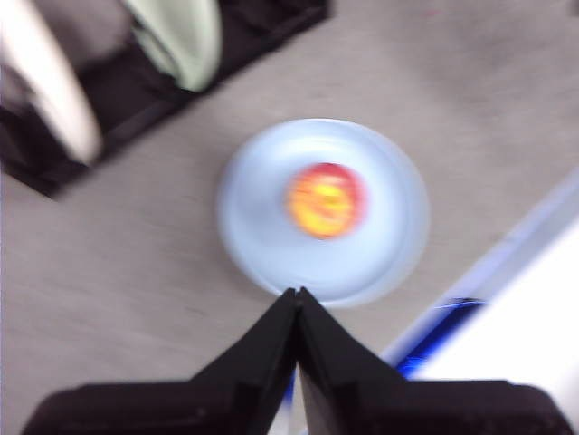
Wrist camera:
Q1. Of the two, the spot at pixel (x=61, y=104) and the spot at pixel (x=545, y=96), which is closest to the camera?
A: the spot at pixel (x=545, y=96)
B: the spot at pixel (x=61, y=104)
A1. B

Q2. Of the two, the spot at pixel (x=16, y=35) and the spot at pixel (x=236, y=71), which is closest to the camera?
A: the spot at pixel (x=236, y=71)
B: the spot at pixel (x=16, y=35)
A2. B

Q3. Of the two, the spot at pixel (x=479, y=26) and the spot at pixel (x=137, y=339), which is closest to the camera?
A: the spot at pixel (x=479, y=26)
B: the spot at pixel (x=137, y=339)
A3. B

Q4. Range to the spot at pixel (x=34, y=131)?
A: 46.9 cm
B: 91.8 cm
A4. A

